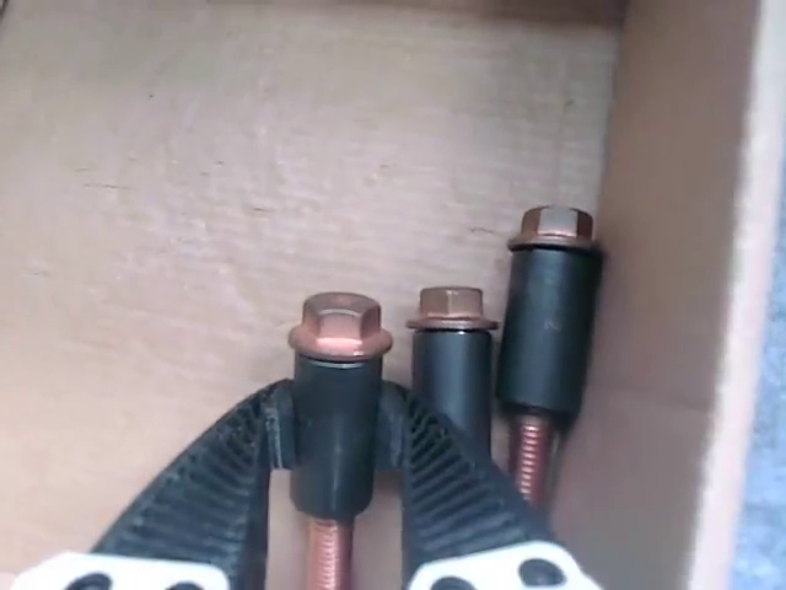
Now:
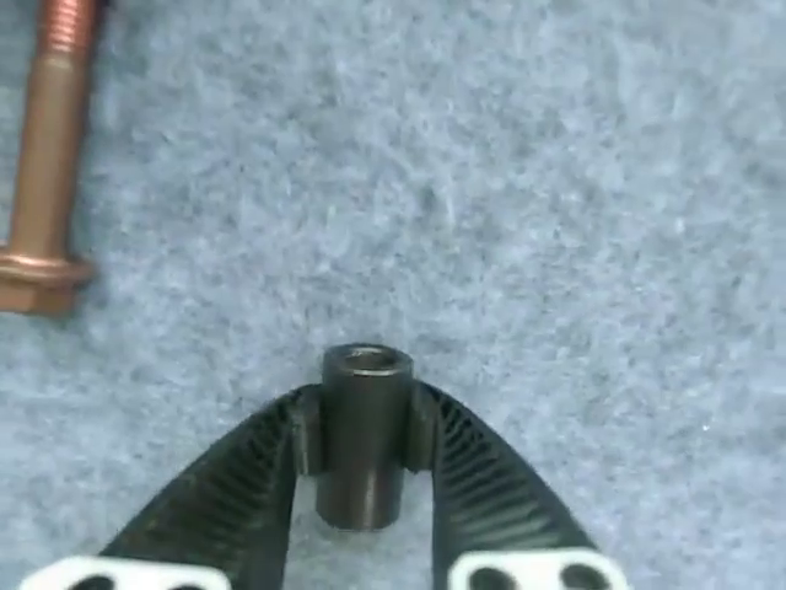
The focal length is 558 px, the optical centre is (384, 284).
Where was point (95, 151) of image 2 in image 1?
out of view
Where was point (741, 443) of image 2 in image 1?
out of view
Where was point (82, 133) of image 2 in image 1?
out of view
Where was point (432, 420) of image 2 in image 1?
on the gripper
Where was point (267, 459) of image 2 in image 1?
on the gripper
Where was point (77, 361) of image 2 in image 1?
out of view
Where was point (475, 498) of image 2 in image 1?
on the gripper
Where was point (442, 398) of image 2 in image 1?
on the gripper
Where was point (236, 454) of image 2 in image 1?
on the gripper
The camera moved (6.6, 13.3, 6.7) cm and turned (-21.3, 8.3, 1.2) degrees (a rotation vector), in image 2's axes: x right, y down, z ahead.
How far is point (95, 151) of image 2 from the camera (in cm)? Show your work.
Match in image 1: out of view, so can't triangulate
Depth by eye: about 10.8 cm
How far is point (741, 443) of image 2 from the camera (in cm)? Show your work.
Match in image 1: out of view, so can't triangulate
Depth by eye: about 12.4 cm
